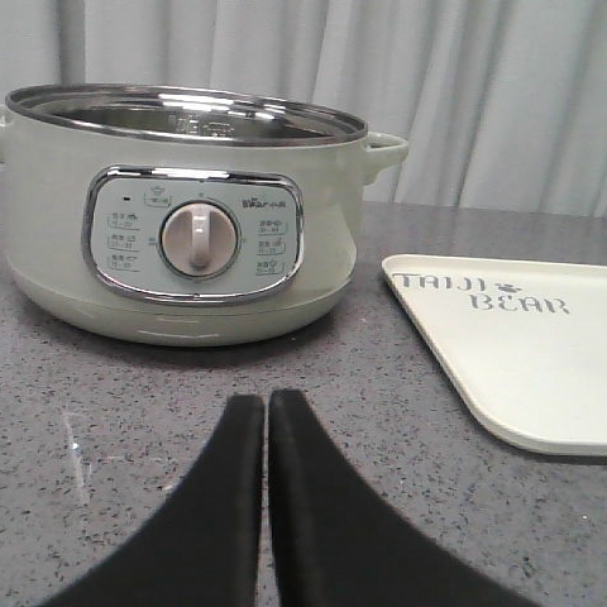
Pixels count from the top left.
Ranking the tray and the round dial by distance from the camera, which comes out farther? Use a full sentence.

As for the tray and the round dial, the farther away is the tray.

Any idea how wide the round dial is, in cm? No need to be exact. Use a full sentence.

Width-wise, the round dial comes in at 4cm.

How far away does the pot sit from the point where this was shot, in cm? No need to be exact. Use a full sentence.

In this image, the depth of the pot is roughly 32cm.

